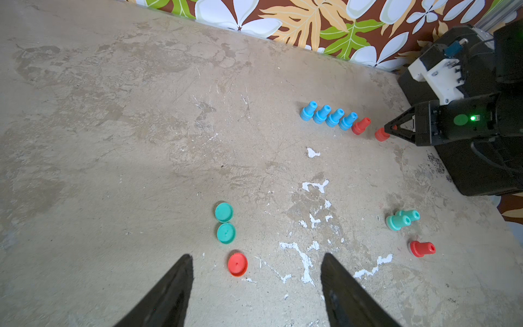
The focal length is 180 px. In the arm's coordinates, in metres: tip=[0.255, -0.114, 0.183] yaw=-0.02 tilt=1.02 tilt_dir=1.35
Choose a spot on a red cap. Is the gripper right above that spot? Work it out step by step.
Red cap: at (237, 263)
Spot straight below the gripper: (218, 269)
Offset right in the image: about 0.025 m
Offset up in the image: about 0.006 m
Image right, in the arm's axes = (cos(yaw), sin(yaw)) = (cos(-0.02), sin(-0.02)) = (1.000, -0.020)
Image up, in the arm's axes = (-sin(yaw), cos(yaw)) = (0.020, 1.000)
Move = offset right * image right + offset up * image up = 0.025 * (1.000, -0.020) + 0.006 * (0.020, 1.000) = (0.025, 0.005) m
New position = tip + move = (0.255, -0.114) + (0.025, 0.005) = (0.280, -0.109) m
Distance to move = sqrt(0.025^2 + 0.005^2) = 0.025 m
Lined up (within 0.02 m)? 0.025 >= 0.02, so no
